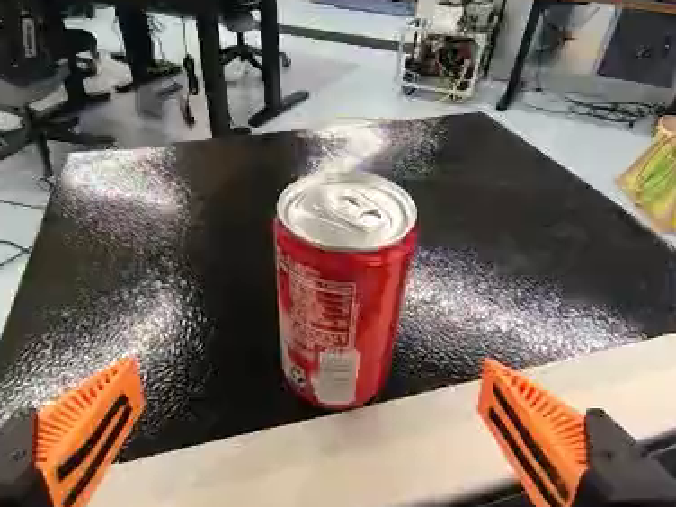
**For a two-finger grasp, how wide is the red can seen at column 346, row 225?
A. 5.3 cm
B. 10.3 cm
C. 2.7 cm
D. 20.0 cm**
A.

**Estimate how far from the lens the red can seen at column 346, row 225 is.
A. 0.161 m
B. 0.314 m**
A.

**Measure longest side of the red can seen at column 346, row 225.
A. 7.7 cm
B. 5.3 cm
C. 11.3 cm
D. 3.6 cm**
C.

